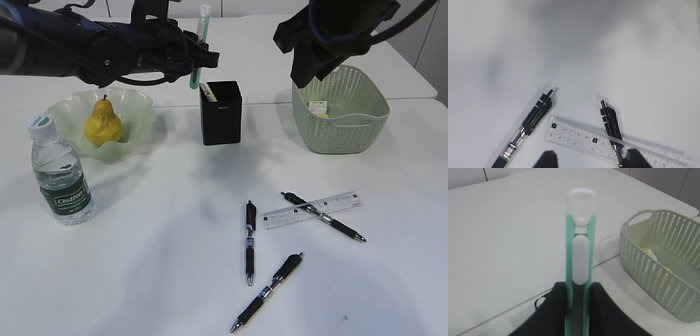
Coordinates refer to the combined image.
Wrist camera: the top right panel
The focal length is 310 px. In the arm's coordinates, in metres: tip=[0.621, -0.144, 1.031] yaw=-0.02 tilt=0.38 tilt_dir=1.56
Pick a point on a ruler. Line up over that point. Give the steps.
Ruler: pixel (578, 137)
Going straight down, the gripper lands at: (585, 105)
Error right in the image ~ -0.009 m
Error up in the image ~ -0.035 m
Image right, in the arm's axes = (cos(yaw), sin(yaw)) = (cos(-0.02), sin(-0.02)) = (1.000, -0.020)
Image up, in the arm's axes = (-sin(yaw), cos(yaw)) = (0.020, 1.000)
Move = error right * image right + error up * image up = -0.009 * (1.000, -0.020) + (-0.035) * (0.020, 1.000) = (-0.010, -0.035) m
Target = tip + move = (0.621, -0.144) + (-0.010, -0.035) = (0.611, -0.179) m
Distance to move = sqrt((-0.010)**2 + (-0.035)**2) = 0.036 m
Lined up before the move (within 0.02 m)? 0.036 >= 0.02, so no
